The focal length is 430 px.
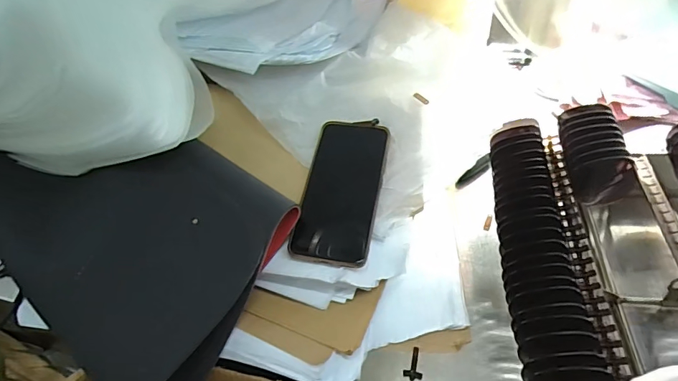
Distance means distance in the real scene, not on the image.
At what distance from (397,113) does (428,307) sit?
0.21 metres

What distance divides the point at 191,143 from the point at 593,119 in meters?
0.41

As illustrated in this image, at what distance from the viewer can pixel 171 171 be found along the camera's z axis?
44.9 cm

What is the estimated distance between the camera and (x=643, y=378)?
0.27 metres

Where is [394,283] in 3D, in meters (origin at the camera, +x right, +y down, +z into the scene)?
(0.058, 0.096, 0.445)

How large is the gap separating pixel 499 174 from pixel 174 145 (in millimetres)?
332

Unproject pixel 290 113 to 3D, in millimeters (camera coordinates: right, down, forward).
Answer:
(-53, -86, 486)

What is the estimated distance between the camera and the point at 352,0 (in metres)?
0.64

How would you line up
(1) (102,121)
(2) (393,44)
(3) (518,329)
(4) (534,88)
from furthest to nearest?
(4) (534,88), (2) (393,44), (1) (102,121), (3) (518,329)

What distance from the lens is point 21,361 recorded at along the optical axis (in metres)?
0.57

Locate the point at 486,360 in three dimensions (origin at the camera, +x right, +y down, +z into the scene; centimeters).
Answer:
(15.7, 18.0, 45.8)

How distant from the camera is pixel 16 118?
49.8cm

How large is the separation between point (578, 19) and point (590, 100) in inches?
7.94

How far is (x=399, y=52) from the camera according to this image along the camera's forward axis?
51.6cm

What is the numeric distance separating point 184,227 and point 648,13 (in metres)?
0.74

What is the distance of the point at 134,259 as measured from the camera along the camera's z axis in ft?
1.41

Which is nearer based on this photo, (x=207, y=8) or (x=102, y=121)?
(x=102, y=121)

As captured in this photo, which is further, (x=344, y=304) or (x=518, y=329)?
(x=344, y=304)

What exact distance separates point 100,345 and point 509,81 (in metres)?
0.67

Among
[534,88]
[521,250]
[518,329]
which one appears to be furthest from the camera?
[534,88]

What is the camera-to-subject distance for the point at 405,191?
44.1 cm

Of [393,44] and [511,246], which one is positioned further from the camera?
[393,44]

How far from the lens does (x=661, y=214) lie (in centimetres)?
41.3
